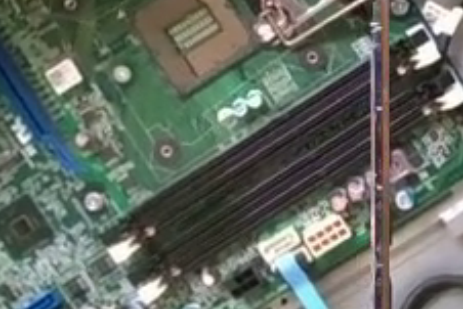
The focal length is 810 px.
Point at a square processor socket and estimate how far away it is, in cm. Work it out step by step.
Pixel: (193, 33)
Opposite edges: (156, 57), (232, 5)
Span in the image = sqrt((232 - 156)**2 + (57 - 5)**2) = 92 px
True span ~ 3.9 cm
Depth = focal length * true span / span in the image = 810 * 3.9 / 92 = 34.3 cm
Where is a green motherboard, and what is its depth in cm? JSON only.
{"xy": [62, 15], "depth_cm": 34.5}
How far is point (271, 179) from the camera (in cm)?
34.6
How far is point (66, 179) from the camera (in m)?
0.351
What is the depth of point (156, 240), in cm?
34.6
